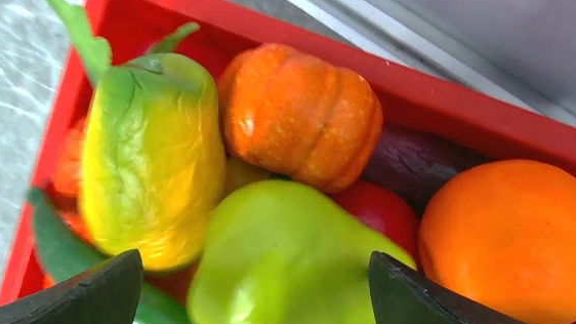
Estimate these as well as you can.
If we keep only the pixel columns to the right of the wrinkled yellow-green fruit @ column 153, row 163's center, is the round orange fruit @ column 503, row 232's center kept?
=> Yes.
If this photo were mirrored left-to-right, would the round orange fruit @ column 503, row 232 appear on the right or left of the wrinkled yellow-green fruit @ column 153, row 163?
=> Left.
